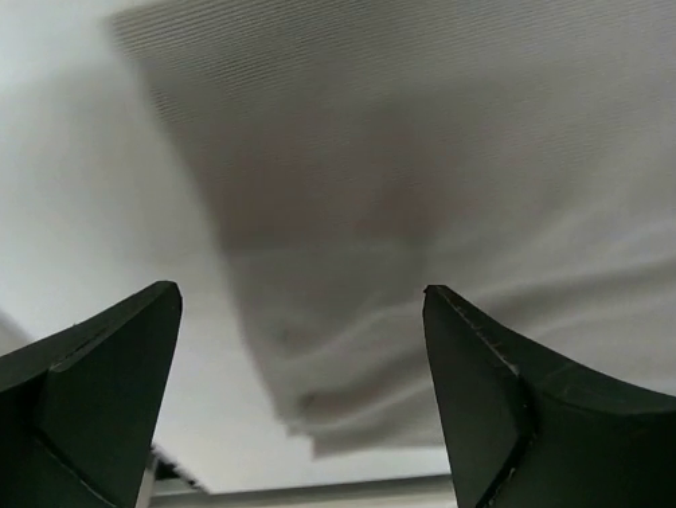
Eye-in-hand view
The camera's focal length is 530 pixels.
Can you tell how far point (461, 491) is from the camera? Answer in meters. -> 0.113 m.
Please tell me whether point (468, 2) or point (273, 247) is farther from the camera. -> Point (273, 247).
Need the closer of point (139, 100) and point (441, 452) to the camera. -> Point (139, 100).
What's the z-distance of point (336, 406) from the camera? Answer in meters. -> 0.249 m.
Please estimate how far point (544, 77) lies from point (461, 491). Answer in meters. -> 0.096 m.
